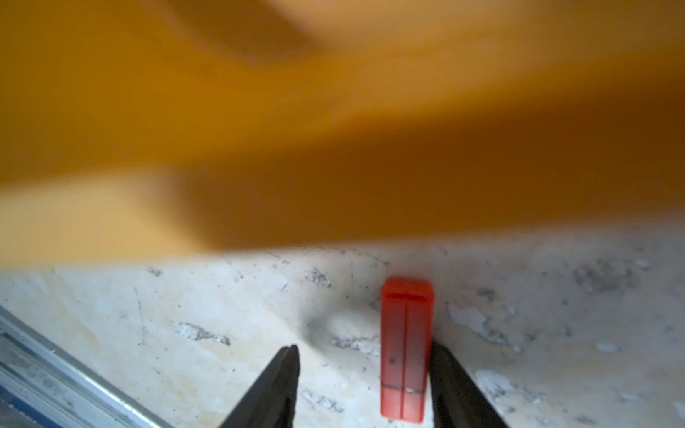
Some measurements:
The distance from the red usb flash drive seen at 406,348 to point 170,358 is 11 cm.
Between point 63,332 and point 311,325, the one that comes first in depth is point 311,325.
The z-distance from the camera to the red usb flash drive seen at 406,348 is 8 cm.
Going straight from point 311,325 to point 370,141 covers 7 cm.
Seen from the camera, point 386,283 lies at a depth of 8 cm.
